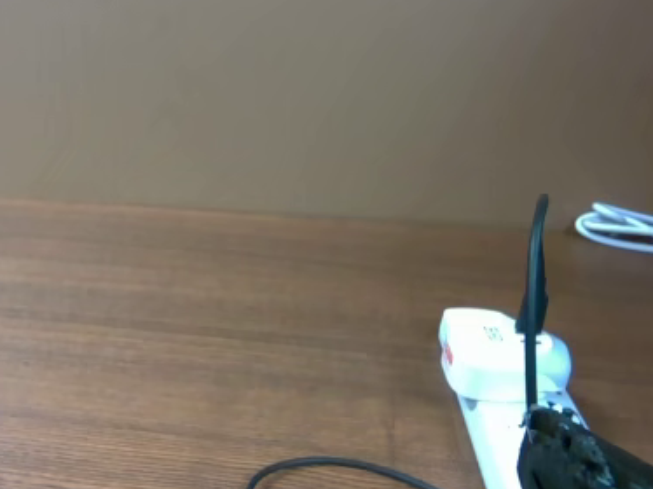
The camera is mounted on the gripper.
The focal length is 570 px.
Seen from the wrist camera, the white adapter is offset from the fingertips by 14 cm right.
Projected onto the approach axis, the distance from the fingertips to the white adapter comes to 21 cm.
